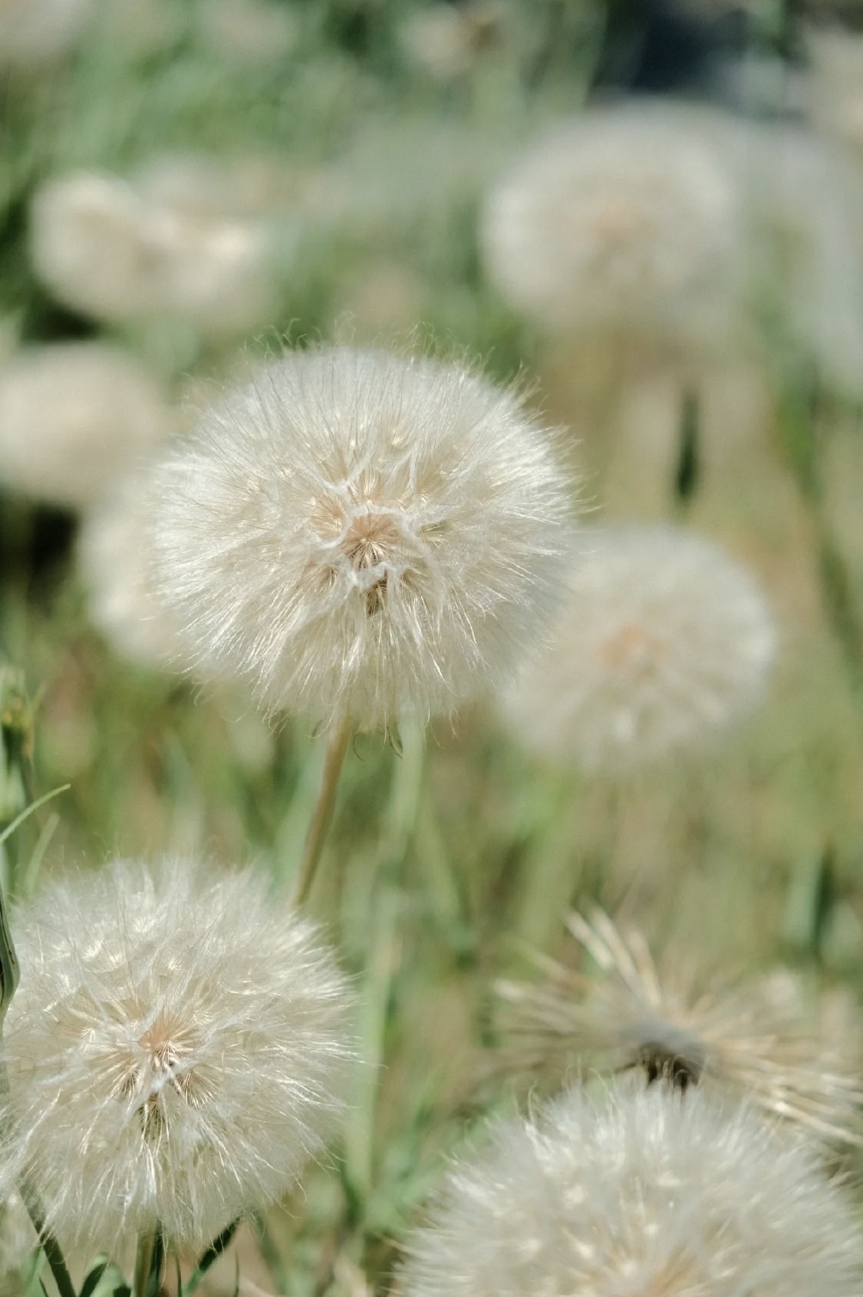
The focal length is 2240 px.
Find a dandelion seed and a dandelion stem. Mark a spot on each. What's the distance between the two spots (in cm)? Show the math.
Dandelion seed: pixel (363, 535), depth ~ 40.0 cm
Dandelion stem: pixel (323, 808), depth ~ 41.0 cm
Offset in the image plane ~ 5.0 cm
Depth offset = 41.0 - 40.0 = 1.0 cm
Straight-line distance = sqrt(offset in the image plane**2 + depth offset**2) = sqrt(5.0**2 + 1.0**2) = 5.1 cm
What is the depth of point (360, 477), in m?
0.405
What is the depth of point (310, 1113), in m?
0.384
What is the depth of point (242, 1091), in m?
0.378
